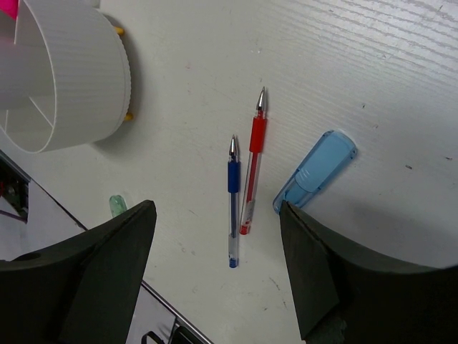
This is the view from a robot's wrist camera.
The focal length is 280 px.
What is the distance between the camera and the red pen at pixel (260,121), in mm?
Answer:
About 232 mm from the camera.
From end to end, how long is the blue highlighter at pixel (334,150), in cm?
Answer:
It comes to about 8.6 cm.
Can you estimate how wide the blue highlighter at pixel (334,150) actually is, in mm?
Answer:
Something like 26 mm.
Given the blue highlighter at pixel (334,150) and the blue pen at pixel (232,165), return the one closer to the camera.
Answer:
The nearer one is the blue highlighter.
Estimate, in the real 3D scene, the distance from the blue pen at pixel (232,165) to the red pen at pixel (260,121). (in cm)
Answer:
About 4.9 cm, straight-line.
